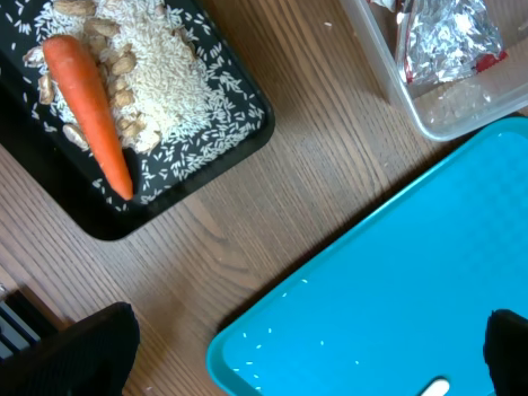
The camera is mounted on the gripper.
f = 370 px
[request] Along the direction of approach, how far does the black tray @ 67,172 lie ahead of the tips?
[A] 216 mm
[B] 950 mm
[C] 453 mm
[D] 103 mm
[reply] A
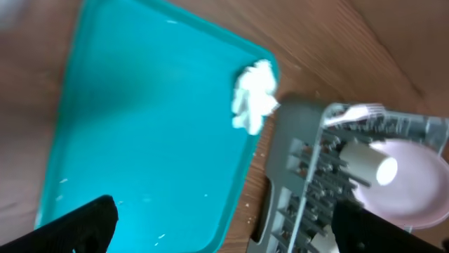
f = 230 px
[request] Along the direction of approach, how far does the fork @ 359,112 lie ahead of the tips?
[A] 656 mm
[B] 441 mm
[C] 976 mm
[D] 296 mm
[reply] D
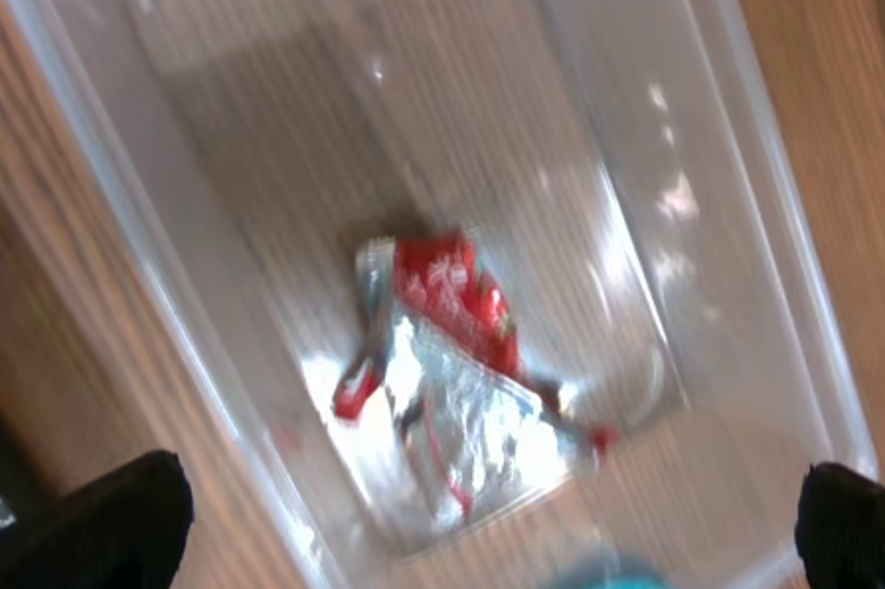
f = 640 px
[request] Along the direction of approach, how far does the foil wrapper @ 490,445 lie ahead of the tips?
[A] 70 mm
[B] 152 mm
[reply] B
